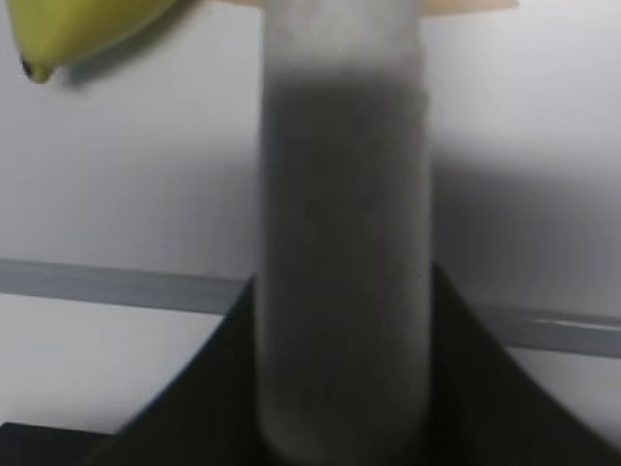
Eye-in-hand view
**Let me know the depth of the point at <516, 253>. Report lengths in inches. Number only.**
5.4

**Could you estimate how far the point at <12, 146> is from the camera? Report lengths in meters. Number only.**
0.157

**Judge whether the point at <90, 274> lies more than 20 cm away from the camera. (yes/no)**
no

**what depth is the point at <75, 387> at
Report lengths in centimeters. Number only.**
17.6

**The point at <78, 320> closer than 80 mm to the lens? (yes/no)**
no

